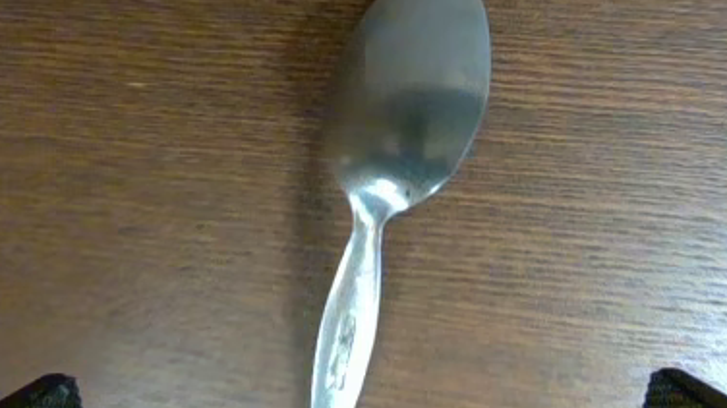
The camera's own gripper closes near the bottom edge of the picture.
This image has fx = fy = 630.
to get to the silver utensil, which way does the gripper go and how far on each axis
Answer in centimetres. right: 0.9 cm, up: 4.2 cm, forward: 3.7 cm
